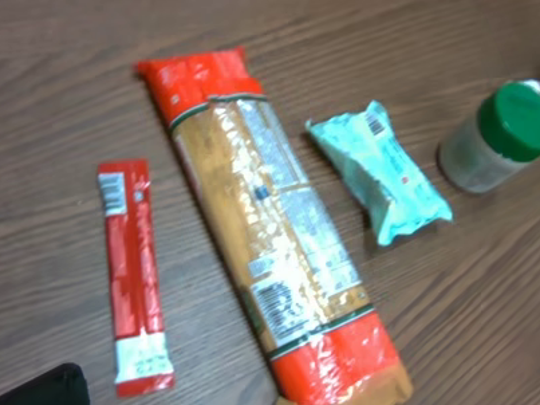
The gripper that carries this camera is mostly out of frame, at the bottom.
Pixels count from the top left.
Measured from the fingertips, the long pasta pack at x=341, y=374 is 19 cm away.
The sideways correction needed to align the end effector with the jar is 16 cm right.
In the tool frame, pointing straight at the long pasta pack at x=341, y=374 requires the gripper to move down.
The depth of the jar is 34 cm.
